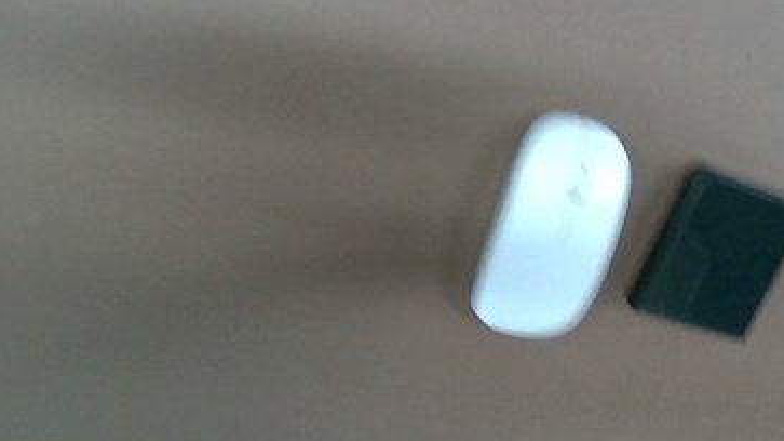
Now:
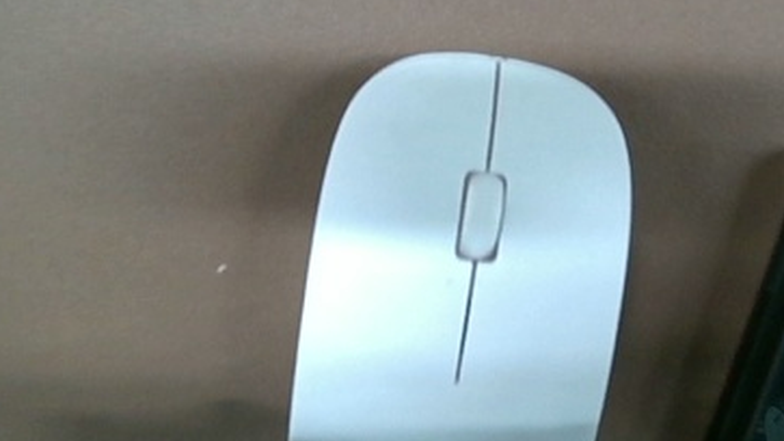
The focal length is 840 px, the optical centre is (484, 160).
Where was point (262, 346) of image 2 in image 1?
[471, 228]
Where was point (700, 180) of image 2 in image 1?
[647, 177]
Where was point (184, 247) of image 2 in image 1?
[452, 185]
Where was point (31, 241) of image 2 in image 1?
[393, 177]
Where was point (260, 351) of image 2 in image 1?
[470, 230]
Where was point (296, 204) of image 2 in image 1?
[498, 172]
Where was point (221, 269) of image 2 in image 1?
[463, 195]
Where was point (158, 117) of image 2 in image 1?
[455, 133]
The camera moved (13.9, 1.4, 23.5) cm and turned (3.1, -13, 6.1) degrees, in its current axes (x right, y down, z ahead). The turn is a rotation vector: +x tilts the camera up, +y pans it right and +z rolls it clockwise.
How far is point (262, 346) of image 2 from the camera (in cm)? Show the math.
Match in image 1: (471, 228)
Lens distortion: small
With the camera's turn undone = (471, 228) rotated by (-3.1, 13, -6.1) degrees = (675, 267)
Shift in x = 675 - 262 = 413 px
Pixels from centre = 675 - 484 = 191 px
Depth = (focal length * move right - pixels from centre * move ahead) / shift = (840 * 13.9 - 191 * 23.5) / 413 = (11676 - 4488.5) / 413 = 7187.5 / 413 = 17.4 cm
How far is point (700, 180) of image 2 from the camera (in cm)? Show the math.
Match in image 1: (647, 177)
Lens distortion: small
With the camera's turn undone = (647, 177) rotated by (-3.1, 13, -6.1) degrees = (861, 196)
Shift in x = 861 - 700 = 161 px
Pixels from centre = 861 - 484 = 377 px
Depth = (focal length * move right - pixels from centre * move ahead) / shift = (840 * 13.9 - 377 * 23.5) / 161 = (11676 - 8859.5) / 161 = 2816.5 / 161 = 17.5 cm
